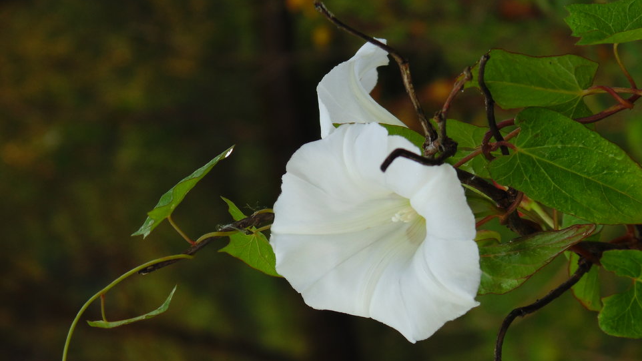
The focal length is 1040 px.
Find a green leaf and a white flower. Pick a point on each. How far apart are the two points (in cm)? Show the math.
Green leaf: pixel (579, 173), depth ≈ 26.5 cm
White flower: pixel (375, 232), depth ≈ 27.8 cm
Offset across the image ≈ 5.4 cm
Depth offset = 27.8 - 26.5 = 1.3 cm
Distance = √(offset across the image² + depth offset²) = √(5.4² + 1.3²) = 5.6 cm
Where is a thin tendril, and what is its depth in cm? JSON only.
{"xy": [65, 353], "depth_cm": 30.1}
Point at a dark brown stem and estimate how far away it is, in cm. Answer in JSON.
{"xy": [526, 311], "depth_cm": 27.2}
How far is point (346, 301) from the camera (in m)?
0.276
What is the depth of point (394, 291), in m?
0.269
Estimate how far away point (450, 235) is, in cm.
24.4
